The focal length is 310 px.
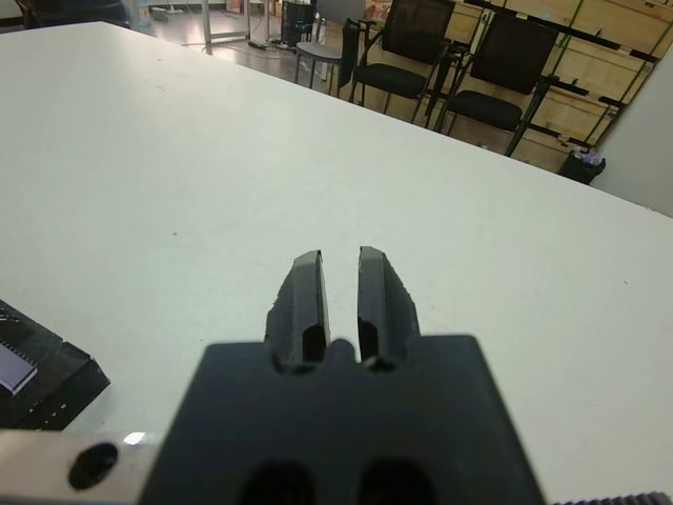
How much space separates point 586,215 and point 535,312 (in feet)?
0.746

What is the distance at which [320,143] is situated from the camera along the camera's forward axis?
1.349 feet

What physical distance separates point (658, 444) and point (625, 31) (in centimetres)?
261.4

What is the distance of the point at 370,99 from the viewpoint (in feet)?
8.162

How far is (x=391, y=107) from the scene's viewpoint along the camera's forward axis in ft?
8.044

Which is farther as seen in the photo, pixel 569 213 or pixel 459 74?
pixel 459 74

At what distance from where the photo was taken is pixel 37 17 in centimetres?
125.1

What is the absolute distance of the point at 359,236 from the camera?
287 mm

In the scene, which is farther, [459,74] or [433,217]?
[459,74]

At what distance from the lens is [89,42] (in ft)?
1.807

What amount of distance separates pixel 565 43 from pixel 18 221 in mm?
2697

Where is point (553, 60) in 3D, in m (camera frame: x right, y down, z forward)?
(1.319, -1.340, 1.964)

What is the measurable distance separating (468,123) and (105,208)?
2.534 metres

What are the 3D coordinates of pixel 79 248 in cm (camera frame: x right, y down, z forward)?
(-18.9, -1.5, 21.8)

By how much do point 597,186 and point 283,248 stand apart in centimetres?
270.8

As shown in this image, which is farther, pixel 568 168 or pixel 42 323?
pixel 568 168

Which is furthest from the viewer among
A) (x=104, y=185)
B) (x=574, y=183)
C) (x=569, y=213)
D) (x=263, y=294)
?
(x=574, y=183)

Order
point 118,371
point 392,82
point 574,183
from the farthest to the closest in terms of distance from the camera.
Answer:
1. point 392,82
2. point 574,183
3. point 118,371

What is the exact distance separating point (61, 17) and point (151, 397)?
2104 millimetres

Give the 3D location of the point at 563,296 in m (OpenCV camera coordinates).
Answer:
(0.191, 0.023, 0.276)

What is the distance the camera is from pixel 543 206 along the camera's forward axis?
0.389m

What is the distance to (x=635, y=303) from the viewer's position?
0.943ft

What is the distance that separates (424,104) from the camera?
2.281 metres
